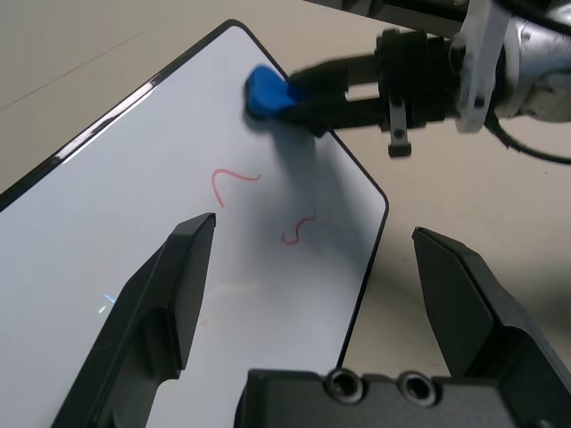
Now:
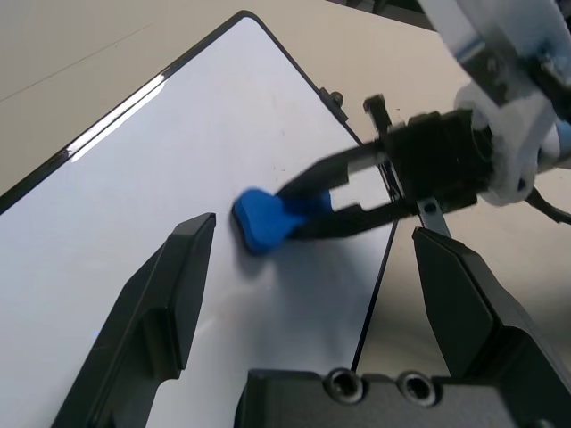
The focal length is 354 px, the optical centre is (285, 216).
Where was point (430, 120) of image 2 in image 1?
moved
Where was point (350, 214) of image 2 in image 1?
moved
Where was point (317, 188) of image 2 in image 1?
moved
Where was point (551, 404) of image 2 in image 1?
on the gripper
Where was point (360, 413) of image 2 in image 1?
on the gripper
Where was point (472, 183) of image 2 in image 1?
moved
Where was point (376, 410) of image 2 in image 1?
on the gripper
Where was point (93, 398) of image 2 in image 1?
on the gripper
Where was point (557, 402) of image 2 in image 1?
on the gripper
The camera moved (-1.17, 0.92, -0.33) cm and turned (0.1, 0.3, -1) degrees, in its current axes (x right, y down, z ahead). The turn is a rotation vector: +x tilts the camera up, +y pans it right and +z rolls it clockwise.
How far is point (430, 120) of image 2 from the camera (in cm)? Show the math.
Match in image 1: it moved, so can't triangulate
Estimated depth ≈ 19.1 cm
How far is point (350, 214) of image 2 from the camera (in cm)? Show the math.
Match in image 1: it moved, so can't triangulate
Estimated depth ≈ 22.2 cm
